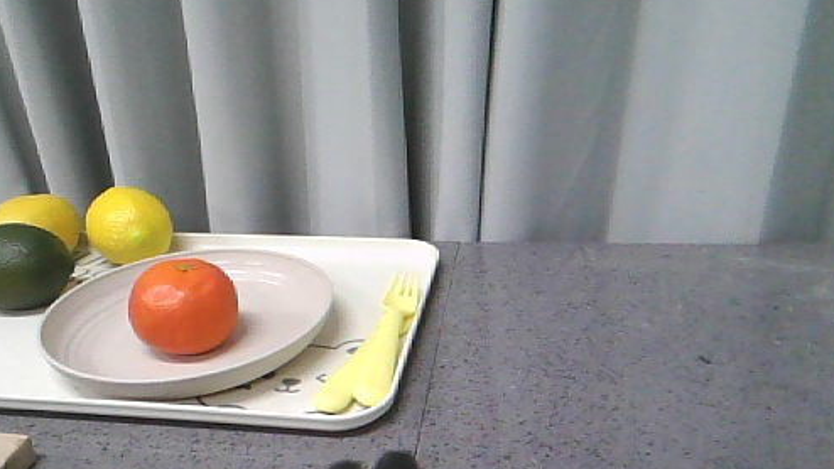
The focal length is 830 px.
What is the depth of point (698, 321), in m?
0.567
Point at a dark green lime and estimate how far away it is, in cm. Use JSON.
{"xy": [12, 265], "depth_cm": 60.7}
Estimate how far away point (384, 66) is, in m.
0.673
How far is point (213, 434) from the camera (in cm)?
48.3
